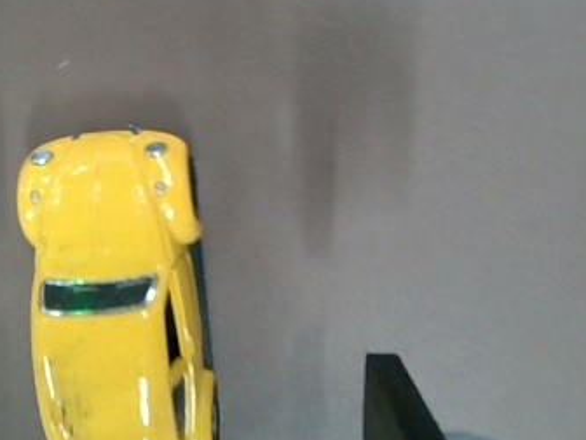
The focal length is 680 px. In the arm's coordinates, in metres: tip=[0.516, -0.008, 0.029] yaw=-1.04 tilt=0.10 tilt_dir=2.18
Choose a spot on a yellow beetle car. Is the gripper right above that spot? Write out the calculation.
Yellow beetle car: at (126, 381)
Spot straight below the gripper: (172, 367)
Gap right in the image ≈ -0.009 m
Gap up in the image ≈ 0.000 m
Image right, in the arm's axes = (cos(yaw), sin(yaw)) = (cos(-1.04), sin(-1.04)) = (0.506, -0.862)
Image up, in the arm's axes = (-sin(yaw), cos(yaw)) = (0.862, 0.506)
Move = gap right × image right + gap up × image up = -0.009 × (0.506, -0.862) + 0.000 × (0.862, 0.506) = (-0.005, 0.008) m
New position = tip + move = (0.516, -0.008) + (-0.005, 0.008) = (0.511, 0.000) m
Length of the move = √((-0.005)² + 0.008²) = 0.009 m
Lined up (within 0.02 m)? 0.009 < 0.02, so yes
